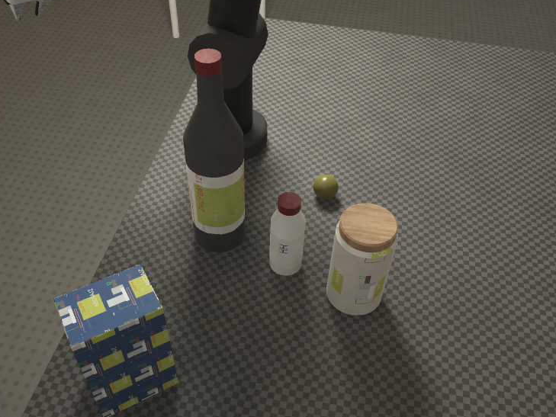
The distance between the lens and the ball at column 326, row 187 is 87.3 cm.
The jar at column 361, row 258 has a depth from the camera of 66.2 cm.
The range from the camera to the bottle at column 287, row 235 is 73.4 cm.
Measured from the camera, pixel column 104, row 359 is 57.0 cm away.
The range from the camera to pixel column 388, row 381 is 69.2 cm.
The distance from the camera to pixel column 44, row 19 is 255.5 cm.
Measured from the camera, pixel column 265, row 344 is 72.2 cm away.
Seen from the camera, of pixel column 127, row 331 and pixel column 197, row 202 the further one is pixel column 197, row 202.
